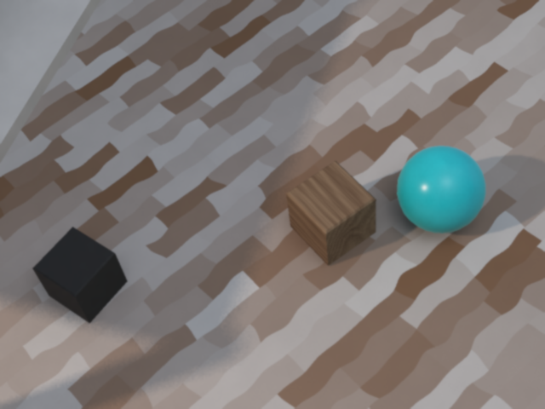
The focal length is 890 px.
Input: In terms of distance from the camera, by what margin does the surface at (77, 21) exceed the ball at (441, 189)?
Output: 5.6 inches.
Input: In terms of distance from the camera, by what margin does the surface at (12, 20) exceed the block at (81, 274)?
Output: 5.7 inches.
Input: Please report the distance between the lens and the surface at (126, 146).
Output: 21.2 inches.
Input: I want to know how far the surface at (513, 159) is from the camera.
Output: 19.9 inches.
Input: Work out how far the surface at (12, 20) is from the block at (81, 274).
Output: 9.0 inches.
Input: Tell me the depth offset from the surface at (465, 164) to the surface at (2, 141).
Output: 3.3 inches.
